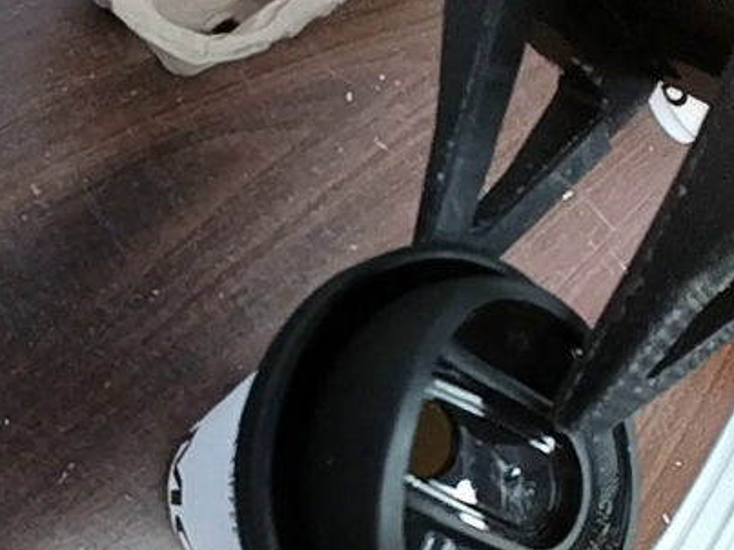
> The point at (450, 113) or the point at (274, 75), farther from camera? Answer in JSON.
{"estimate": "point at (274, 75)"}
> The point at (79, 10) or the point at (19, 510), farther from camera? Answer in JSON.
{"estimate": "point at (79, 10)"}
> The point at (184, 368) or the point at (534, 150), farther from camera? Answer in JSON.
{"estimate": "point at (184, 368)"}
> how far apart the point at (184, 368) and the point at (274, 75)
Report lengths in centimetres. Answer in JSON.
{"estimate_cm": 12.3}
> Under 15 cm from the camera, the point at (538, 10)? Answer in JSON.
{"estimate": true}
> What distance is there between the point at (79, 10) and the point at (538, 10)? Report lengths in centimetres. Answer in JSON.
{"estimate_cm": 18.2}
